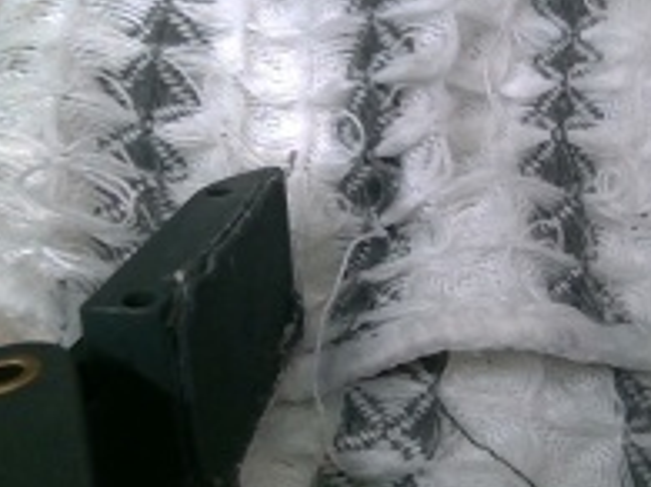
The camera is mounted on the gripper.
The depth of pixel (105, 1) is 0.110 meters.
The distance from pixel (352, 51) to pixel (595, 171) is 0.039 meters.
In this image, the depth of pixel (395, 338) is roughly 0.090 meters.
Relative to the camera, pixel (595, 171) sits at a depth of 0.093 meters.
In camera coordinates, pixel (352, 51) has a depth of 0.105 meters.
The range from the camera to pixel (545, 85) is 0.098 meters.
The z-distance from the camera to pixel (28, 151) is 0.102 meters.
